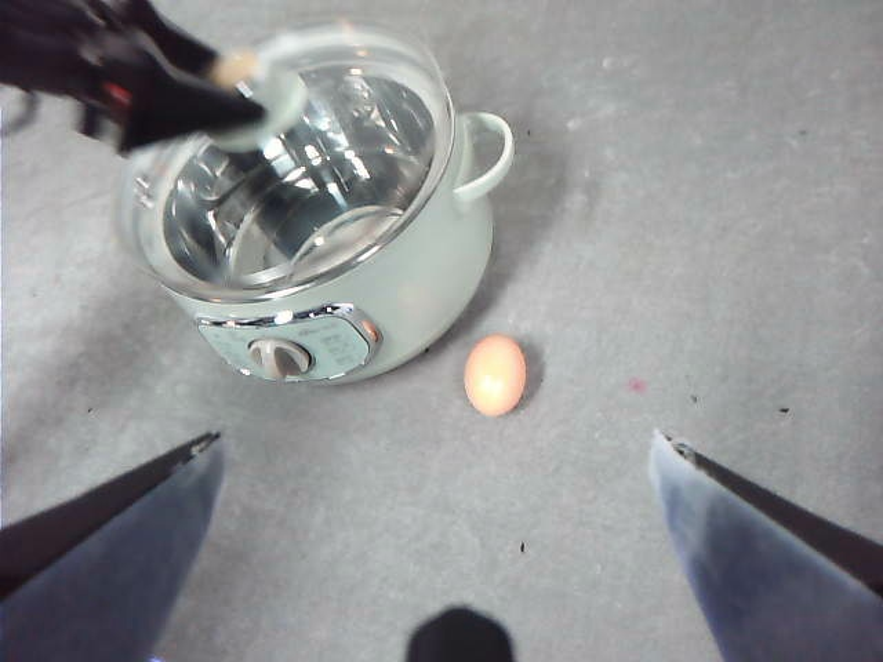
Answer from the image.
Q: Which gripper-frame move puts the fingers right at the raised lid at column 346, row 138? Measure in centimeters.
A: Travel 8.3 cm left, 3.4 cm up and 40.4 cm forward.
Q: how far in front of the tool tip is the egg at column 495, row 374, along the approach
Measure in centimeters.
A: The egg at column 495, row 374: 26.0 cm.
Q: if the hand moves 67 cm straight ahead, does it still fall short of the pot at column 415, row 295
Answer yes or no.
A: No.
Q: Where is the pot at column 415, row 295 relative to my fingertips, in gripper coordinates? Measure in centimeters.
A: The hand-frame displacement from the fingertips to the pot at column 415, row 295 is 2.4 cm left, 5.6 cm down and 27.6 cm forward.
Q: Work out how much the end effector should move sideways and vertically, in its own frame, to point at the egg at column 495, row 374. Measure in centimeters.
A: The alignment correction needed for the egg at column 495, row 374 in gripper coordinates is 3.0 cm right and 10.6 cm down.
